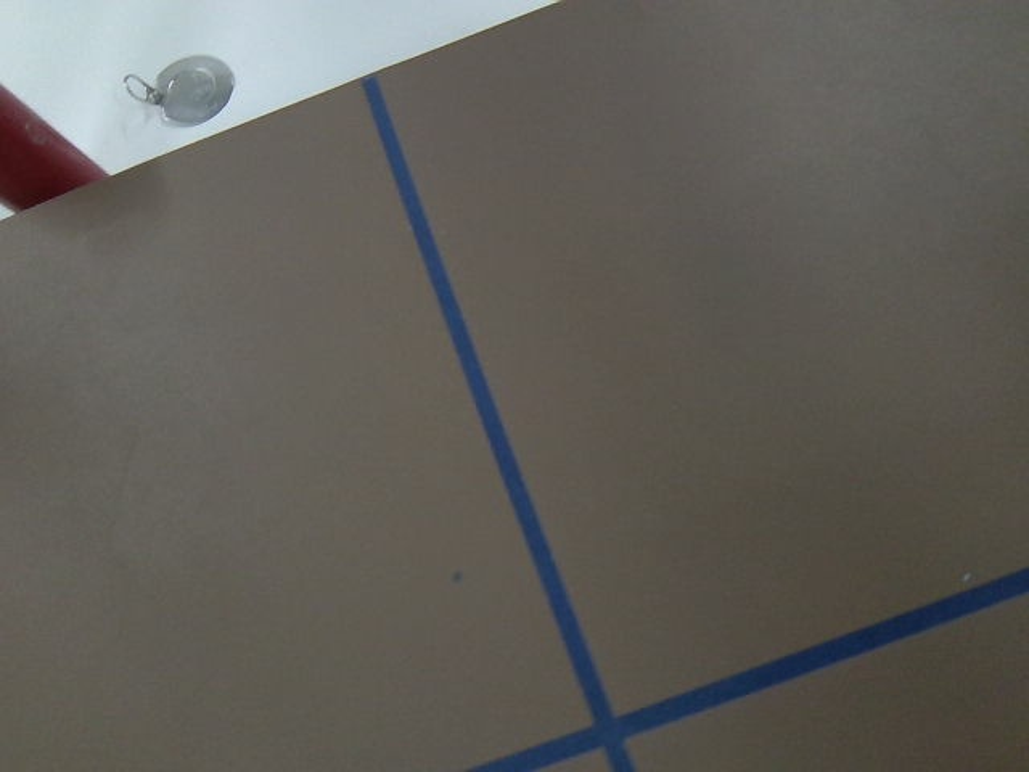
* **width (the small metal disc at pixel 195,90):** 7.0 cm
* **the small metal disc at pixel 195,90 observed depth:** 58.3 cm
